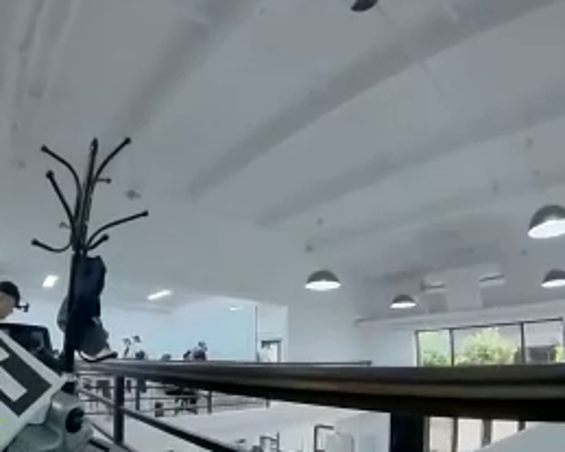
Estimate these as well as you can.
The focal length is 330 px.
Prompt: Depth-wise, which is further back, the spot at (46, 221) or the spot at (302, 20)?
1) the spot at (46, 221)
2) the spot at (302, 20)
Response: 1

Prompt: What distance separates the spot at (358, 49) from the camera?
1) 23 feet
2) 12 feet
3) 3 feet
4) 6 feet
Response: 2

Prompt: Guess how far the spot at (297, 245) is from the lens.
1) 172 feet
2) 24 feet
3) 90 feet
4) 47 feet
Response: 2

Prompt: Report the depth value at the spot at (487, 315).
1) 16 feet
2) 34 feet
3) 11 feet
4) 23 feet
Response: 4

